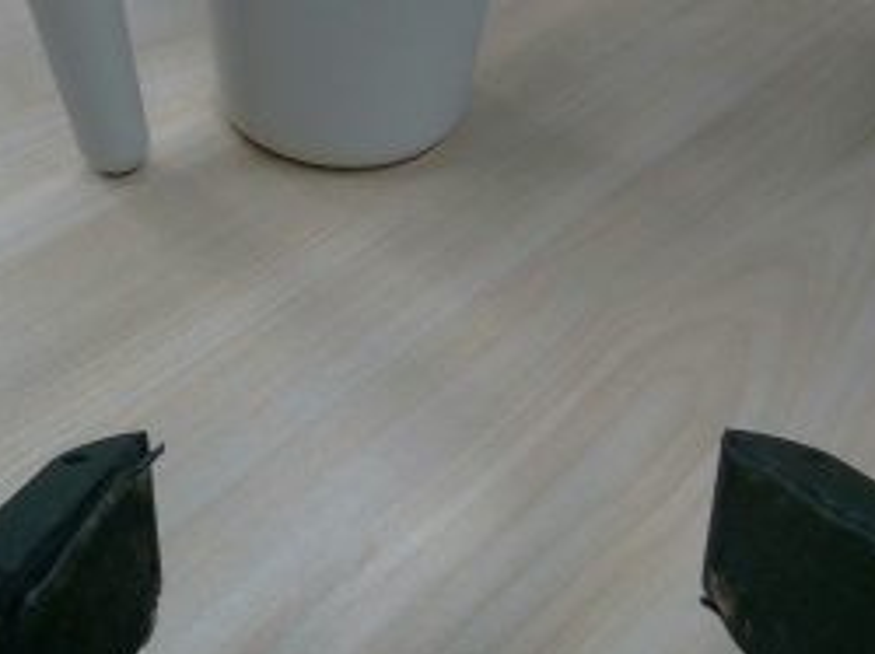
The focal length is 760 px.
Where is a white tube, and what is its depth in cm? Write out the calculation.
Location: (103, 106)
Endpoints: (62, 92), (135, 67)
Size in pixels = √((135 − 62)² + (92 − 67)²) = 77 px
True size ≈ 1.8 cm
Depth = focal length × true size / size in pixels = 760 × 1.8 / 77 = 17.8 cm
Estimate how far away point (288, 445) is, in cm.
15.2
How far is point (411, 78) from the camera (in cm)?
18.2
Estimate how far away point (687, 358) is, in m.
0.172
